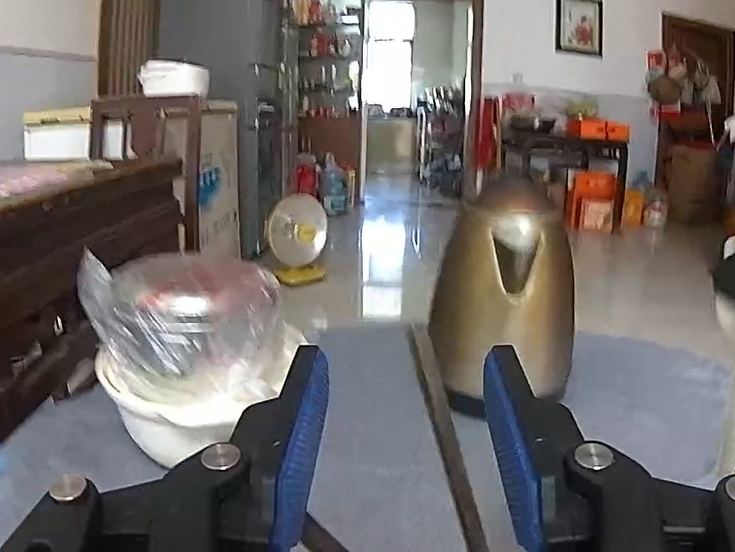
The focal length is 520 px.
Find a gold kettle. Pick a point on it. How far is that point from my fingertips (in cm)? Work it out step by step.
Where the fingertips would meet: at (400, 360), depth ~ 13.1 cm
Gold kettle: at (507, 271), depth ~ 45.3 cm
Ahead = object depth - fingertip depth = 45.3 - 13.1 = 32.2 cm
Right of the fingertips ~ 9.5 cm
Down from the fingertips ~ 0.5 cm
Straight-line distance = sqrt(ahead**2 + right**2 + down**2) = sqrt(32.2**2 + 9.5**2 + 0.5**2) = 33.6 cm
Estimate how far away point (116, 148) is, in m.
1.39
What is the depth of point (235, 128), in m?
2.48
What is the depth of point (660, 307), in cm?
237.4
